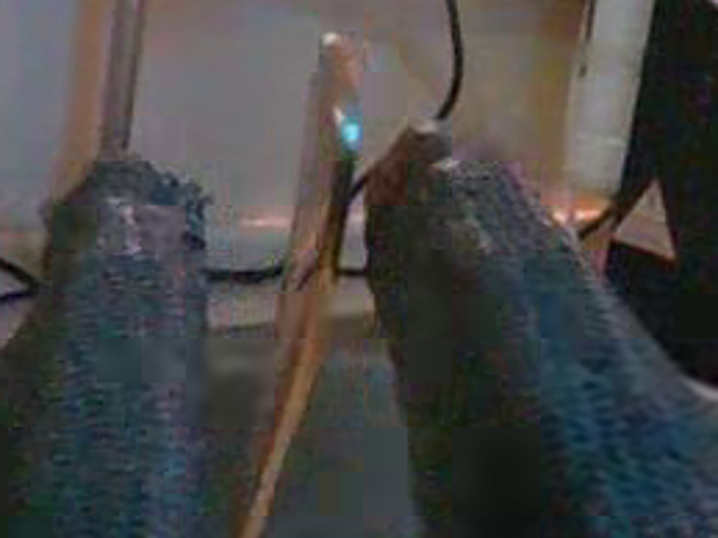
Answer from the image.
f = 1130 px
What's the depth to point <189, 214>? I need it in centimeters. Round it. 9 centimeters.
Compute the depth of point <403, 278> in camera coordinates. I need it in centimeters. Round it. 9 centimeters.
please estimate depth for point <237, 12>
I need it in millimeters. 608 millimeters.
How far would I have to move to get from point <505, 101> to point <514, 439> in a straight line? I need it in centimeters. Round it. 71 centimeters.
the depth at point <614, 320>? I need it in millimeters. 76 millimeters.
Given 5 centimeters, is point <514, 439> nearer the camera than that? No.
